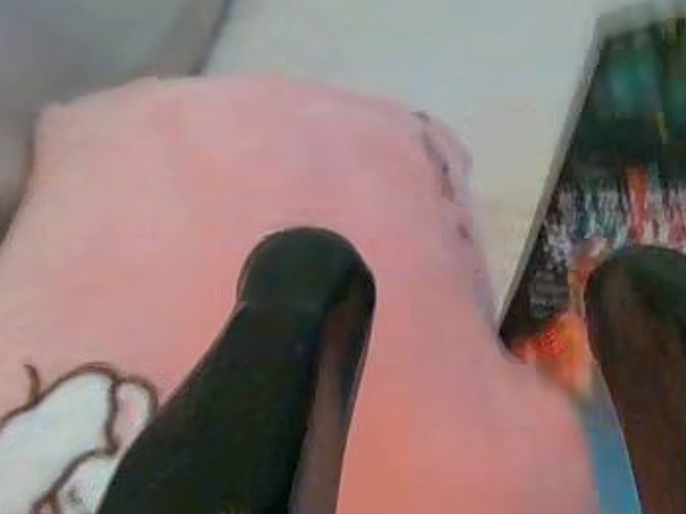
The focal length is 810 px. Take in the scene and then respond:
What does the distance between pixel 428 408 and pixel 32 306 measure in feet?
0.453

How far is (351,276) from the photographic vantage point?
98 mm

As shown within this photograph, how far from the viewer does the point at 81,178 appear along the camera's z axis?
345 millimetres

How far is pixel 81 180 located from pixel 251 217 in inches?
3.35

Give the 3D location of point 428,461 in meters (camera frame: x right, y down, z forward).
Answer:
(0.025, 0.060, 0.239)

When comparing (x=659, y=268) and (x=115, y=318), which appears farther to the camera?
(x=115, y=318)

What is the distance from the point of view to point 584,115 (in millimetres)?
315

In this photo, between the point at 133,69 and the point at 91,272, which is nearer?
the point at 91,272

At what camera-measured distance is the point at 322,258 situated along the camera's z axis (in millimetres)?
97

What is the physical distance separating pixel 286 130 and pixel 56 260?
0.113m

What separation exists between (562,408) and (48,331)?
0.172 m

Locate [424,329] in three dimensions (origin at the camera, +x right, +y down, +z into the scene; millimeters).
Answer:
(28, 25, 274)

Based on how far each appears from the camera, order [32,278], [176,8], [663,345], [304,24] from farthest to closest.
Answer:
[304,24] > [176,8] > [32,278] > [663,345]

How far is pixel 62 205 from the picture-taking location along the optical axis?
1.086ft

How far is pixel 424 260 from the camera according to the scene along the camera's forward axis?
301 mm

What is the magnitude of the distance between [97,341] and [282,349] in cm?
20.2

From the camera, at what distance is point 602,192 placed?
0.302m

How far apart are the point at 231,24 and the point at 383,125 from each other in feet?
1.842

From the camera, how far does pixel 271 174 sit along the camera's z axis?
329mm

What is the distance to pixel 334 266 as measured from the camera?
96 mm

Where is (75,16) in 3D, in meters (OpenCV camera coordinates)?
(-0.165, -0.149, 0.506)

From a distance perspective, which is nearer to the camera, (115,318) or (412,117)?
(115,318)

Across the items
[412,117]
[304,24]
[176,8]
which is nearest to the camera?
[412,117]
